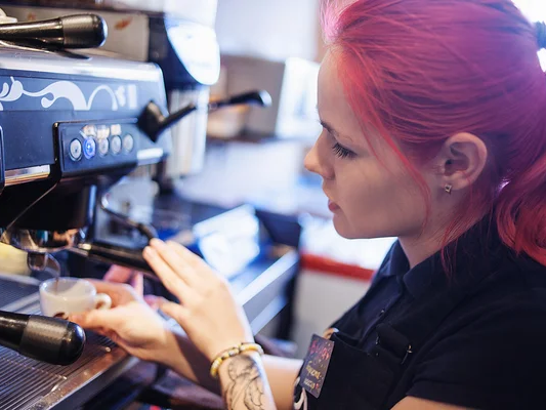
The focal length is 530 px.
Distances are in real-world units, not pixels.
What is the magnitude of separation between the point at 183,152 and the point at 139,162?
36 centimetres

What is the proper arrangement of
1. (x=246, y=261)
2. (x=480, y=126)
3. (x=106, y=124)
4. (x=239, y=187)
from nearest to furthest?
(x=480, y=126) < (x=106, y=124) < (x=246, y=261) < (x=239, y=187)

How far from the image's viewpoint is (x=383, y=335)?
0.66 metres

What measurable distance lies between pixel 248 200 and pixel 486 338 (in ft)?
4.79

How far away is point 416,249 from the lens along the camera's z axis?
2.27 ft

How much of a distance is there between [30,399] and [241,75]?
1276 millimetres

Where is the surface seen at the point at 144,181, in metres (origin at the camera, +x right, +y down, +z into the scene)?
(-0.29, -0.05, 1.21)

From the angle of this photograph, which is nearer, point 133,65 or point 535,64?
point 535,64

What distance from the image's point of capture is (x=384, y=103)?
0.57 metres

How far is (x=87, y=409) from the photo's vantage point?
696 millimetres

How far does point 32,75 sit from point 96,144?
12 centimetres

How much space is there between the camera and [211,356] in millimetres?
701

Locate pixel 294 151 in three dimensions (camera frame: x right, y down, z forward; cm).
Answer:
(11, -26, 259)

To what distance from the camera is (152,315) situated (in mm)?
771

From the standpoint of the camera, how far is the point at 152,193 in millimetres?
1304

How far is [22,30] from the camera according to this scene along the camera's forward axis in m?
0.58

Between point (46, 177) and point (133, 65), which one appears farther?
point (133, 65)

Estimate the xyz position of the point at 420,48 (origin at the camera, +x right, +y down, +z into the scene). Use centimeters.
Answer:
(15, -16, 55)

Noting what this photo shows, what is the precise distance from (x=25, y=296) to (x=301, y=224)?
2.83ft

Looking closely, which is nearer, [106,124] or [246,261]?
[106,124]

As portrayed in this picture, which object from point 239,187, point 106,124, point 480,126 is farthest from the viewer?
point 239,187

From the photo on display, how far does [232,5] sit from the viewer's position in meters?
1.50

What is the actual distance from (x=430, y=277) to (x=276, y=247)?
95cm
